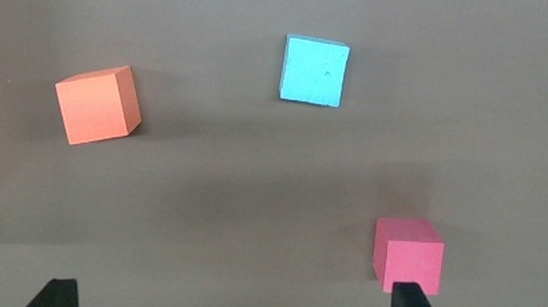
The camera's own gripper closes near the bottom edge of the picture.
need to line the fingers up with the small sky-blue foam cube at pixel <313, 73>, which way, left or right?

right

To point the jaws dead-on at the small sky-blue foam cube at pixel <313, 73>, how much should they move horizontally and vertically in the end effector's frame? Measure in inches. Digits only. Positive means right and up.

(2.0, 2.0)

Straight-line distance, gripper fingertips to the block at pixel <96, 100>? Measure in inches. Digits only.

15.1

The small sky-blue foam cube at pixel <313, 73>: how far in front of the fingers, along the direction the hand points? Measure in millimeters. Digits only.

353

